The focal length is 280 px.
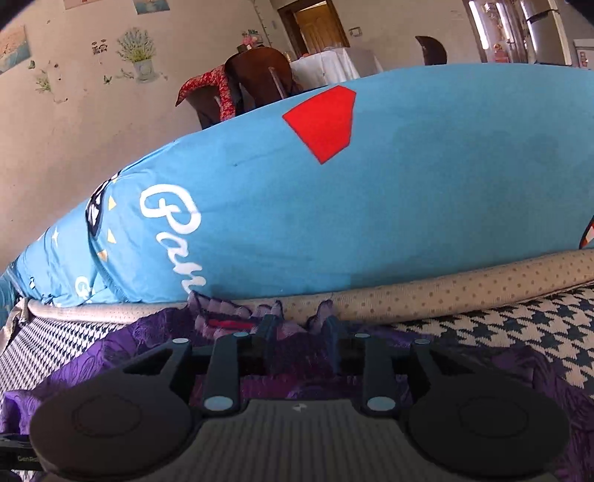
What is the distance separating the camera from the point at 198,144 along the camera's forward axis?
22.9 cm

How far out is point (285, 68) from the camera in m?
1.019

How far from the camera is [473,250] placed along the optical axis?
18.0 cm

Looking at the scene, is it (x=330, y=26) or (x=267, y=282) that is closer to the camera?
(x=267, y=282)

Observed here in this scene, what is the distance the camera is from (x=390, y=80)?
0.166 meters

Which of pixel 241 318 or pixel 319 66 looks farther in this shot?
pixel 319 66

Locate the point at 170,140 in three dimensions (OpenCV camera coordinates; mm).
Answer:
(-789, -721, 1464)

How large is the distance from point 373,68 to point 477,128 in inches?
78.79

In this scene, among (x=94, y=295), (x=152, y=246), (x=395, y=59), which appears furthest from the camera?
(x=395, y=59)

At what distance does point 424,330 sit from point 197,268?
8.54 inches

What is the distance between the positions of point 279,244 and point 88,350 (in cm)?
27.7

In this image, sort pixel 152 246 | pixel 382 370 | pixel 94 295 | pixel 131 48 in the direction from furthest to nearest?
pixel 131 48 > pixel 94 295 > pixel 152 246 > pixel 382 370

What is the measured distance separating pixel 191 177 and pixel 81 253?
0.911ft

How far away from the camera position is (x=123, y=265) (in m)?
0.304

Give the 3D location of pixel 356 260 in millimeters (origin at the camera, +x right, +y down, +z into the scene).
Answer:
(45, 2, 213)

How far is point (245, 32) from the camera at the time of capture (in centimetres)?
185.7

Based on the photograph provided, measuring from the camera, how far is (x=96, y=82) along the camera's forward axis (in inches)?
39.13

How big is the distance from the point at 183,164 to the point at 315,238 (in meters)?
0.142

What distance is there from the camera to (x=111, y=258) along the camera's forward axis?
30.8 centimetres

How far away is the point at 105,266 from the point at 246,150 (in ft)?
0.878

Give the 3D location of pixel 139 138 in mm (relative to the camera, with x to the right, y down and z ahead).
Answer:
(-916, -685, 1293)

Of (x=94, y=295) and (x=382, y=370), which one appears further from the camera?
(x=94, y=295)

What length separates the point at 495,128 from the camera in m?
0.145
